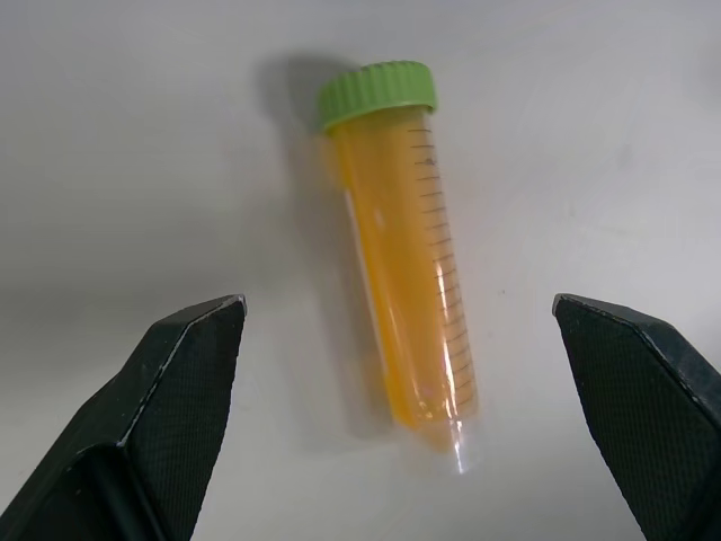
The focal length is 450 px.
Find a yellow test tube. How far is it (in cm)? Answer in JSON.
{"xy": [376, 106], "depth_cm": 11.9}
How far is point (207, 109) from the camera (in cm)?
13.3
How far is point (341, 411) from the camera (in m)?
0.148
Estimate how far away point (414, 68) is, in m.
0.124
